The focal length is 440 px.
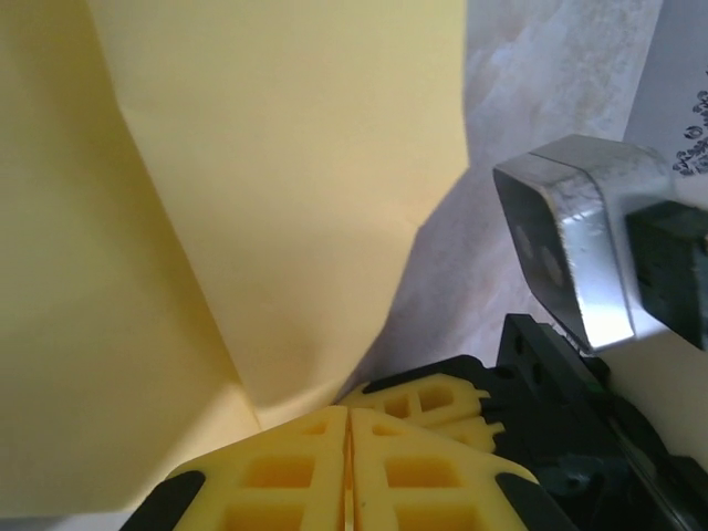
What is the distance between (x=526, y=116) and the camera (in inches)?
7.52

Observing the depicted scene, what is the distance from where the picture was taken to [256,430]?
11.4cm

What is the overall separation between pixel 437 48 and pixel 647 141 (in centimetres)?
45.6

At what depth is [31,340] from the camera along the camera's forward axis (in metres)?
0.07

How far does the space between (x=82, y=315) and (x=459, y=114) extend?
0.12 m

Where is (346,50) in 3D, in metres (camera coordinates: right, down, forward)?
(0.000, -0.049, 0.097)

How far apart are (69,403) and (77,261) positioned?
0.082ft

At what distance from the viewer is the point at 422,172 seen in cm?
13.8

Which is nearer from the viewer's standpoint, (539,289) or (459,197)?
(539,289)

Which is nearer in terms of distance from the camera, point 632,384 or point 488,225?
point 632,384

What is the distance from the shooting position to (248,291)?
97 mm

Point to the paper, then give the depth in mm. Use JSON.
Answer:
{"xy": [256, 199], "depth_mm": 90}

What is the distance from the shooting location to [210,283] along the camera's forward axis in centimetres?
8.8

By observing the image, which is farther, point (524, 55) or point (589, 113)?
point (589, 113)

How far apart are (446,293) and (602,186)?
107mm

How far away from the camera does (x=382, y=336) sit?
0.15 metres

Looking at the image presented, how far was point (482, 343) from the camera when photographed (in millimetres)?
242

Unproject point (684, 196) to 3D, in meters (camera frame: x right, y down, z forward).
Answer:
(0.058, -0.013, 0.074)
